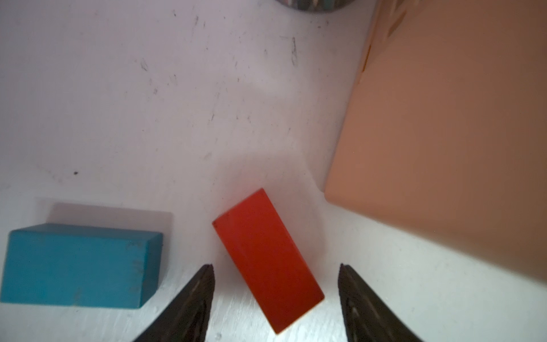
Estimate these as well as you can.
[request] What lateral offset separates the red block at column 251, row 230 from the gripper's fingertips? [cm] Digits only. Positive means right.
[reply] -1.1
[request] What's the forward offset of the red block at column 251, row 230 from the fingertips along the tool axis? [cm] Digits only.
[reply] 0.7
